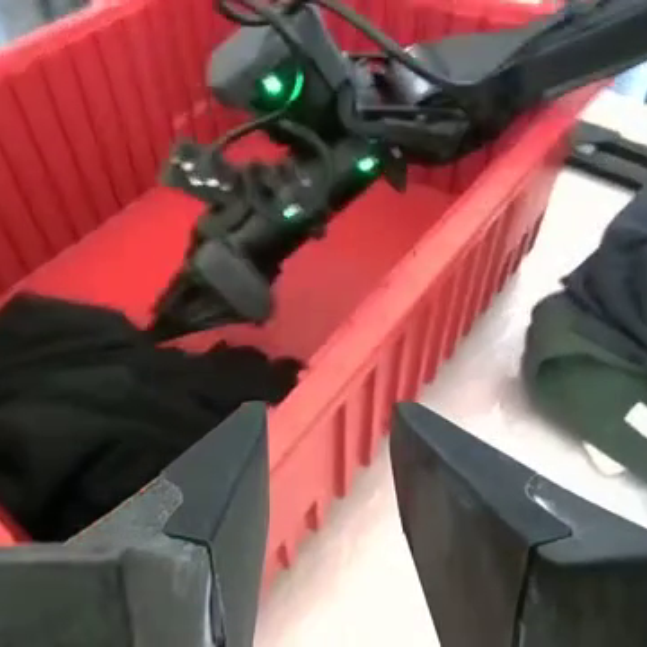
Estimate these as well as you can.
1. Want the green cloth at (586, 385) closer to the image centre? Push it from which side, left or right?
right
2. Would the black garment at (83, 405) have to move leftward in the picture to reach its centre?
no
